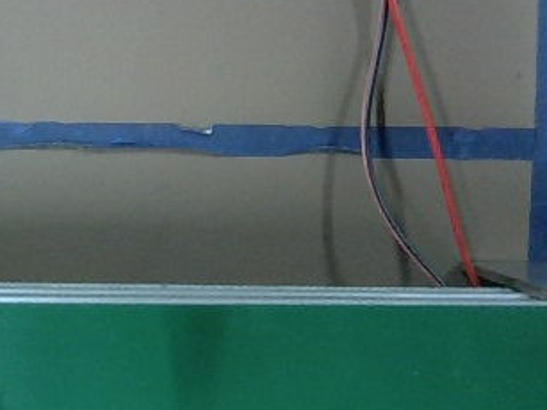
Q1. Compute the norm of the vector from point (168, 134) to point (244, 230). Report lengths in cm. Tell me briefly.
A1. Straight-line distance, point (168, 134) to point (244, 230): 3.9 cm.

Q2. Is point (202, 75) out past 18 cm from the camera? Answer yes or no.
A2. yes

Q3. i need the depth for point (168, 134)
Report lengths in cm. Use a full sentence.
A3. Seen from the camera, point (168, 134) lies at a depth of 26.0 cm.

Q4. How far does the camera sit from point (478, 213) in cm? Use a full sentence.
A4. The distance between the lens and point (478, 213) is 27.1 cm.

Q5. What's the depth of point (244, 230) in this frame in cm? Use a full sentence.
A5. Point (244, 230) sits 26.4 cm from the camera.

Q6. Depth to point (546, 18), please. Report lengths in cm. Use a full sentence.
A6. The camera depth at point (546, 18) is 27.0 cm.

